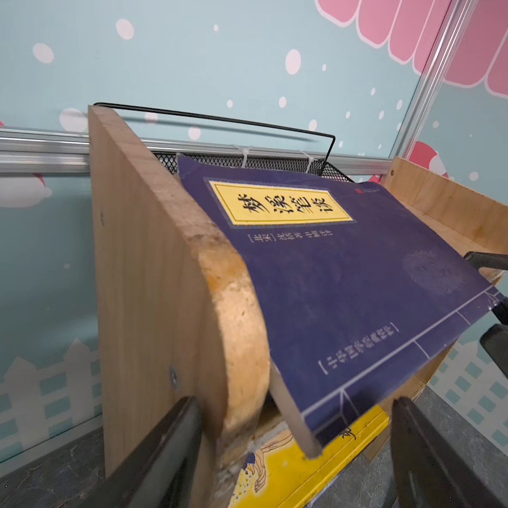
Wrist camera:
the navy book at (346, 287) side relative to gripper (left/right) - Right.
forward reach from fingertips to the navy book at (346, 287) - 0.052 m.
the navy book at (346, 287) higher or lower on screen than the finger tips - Higher.
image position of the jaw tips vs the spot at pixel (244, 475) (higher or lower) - Higher.
